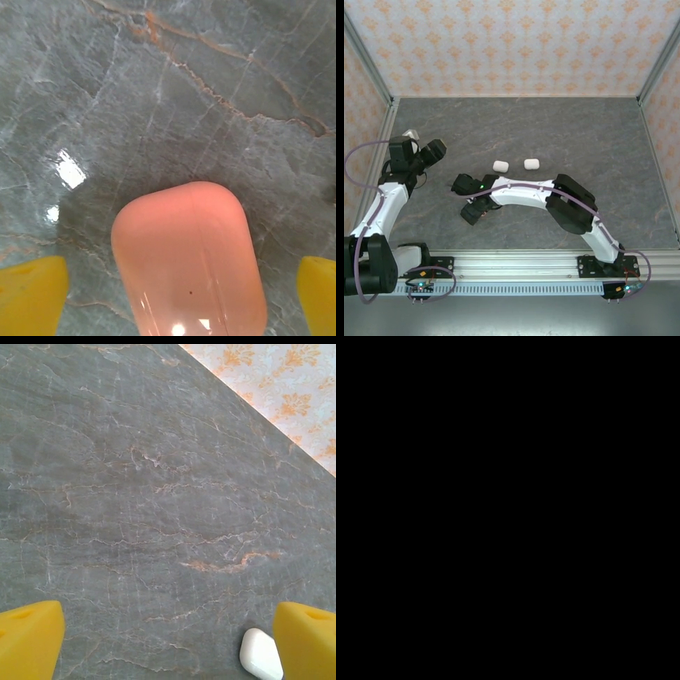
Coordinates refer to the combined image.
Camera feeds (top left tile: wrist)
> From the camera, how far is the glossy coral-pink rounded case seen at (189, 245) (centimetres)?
About 8.3 centimetres.
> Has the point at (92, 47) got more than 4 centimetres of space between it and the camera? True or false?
True
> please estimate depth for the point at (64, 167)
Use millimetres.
Depth: 101 millimetres.
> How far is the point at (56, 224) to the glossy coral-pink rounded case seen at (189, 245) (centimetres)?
Best guess: 5.3 centimetres.
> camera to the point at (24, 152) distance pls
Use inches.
4.0 inches, roughly.
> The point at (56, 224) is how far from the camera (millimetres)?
Looks like 104 millimetres.
